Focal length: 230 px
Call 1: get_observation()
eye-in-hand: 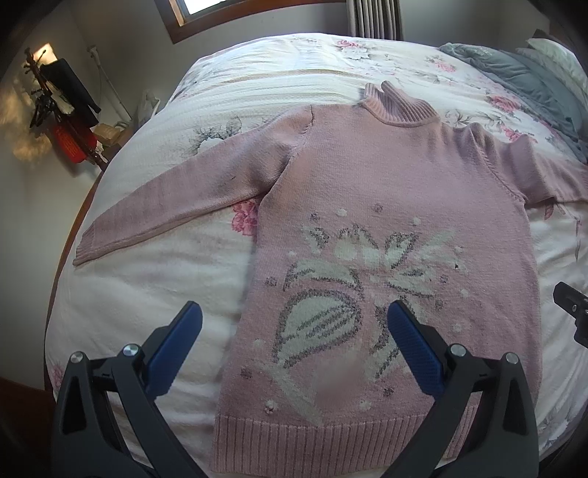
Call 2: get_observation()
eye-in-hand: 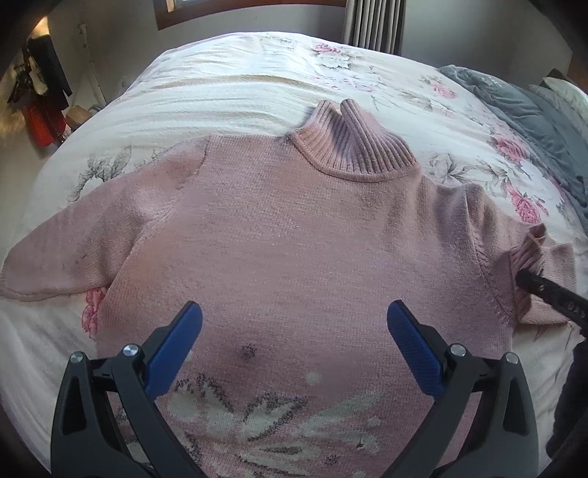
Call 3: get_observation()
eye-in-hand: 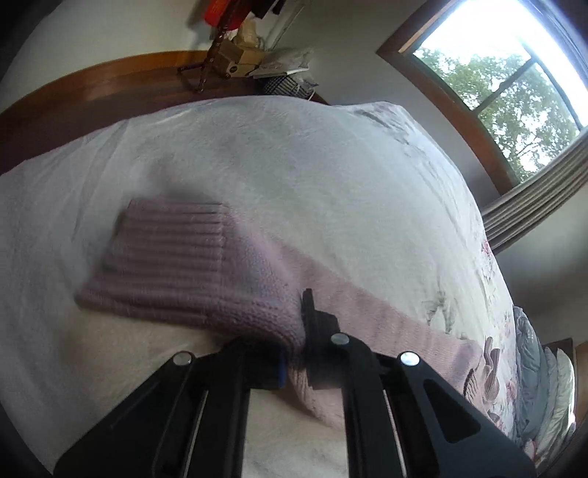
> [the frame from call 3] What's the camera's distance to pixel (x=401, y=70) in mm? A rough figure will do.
1152 mm or so.
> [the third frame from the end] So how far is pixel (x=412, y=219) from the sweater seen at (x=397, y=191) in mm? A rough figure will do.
About 46 mm apart.
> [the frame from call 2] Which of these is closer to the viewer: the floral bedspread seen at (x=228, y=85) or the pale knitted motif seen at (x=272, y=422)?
It's the pale knitted motif.
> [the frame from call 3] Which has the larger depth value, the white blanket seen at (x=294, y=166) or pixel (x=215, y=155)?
The white blanket seen at (x=294, y=166).
